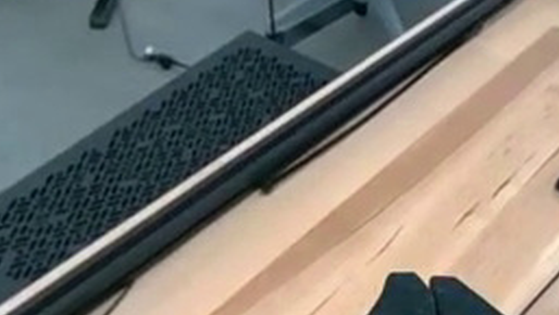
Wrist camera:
1. depth from camera for the spot at (x=479, y=259)
Approx. 45.9 cm.
2. closest to cam between the spot at (x=357, y=122) and the spot at (x=68, y=194)?
The spot at (x=357, y=122).
3. Seen from the camera, which is farther off, the spot at (x=531, y=103) or the spot at (x=162, y=103)?
The spot at (x=162, y=103).
4. What's the camera's distance to the spot at (x=83, y=129)?
Approx. 187.5 cm.
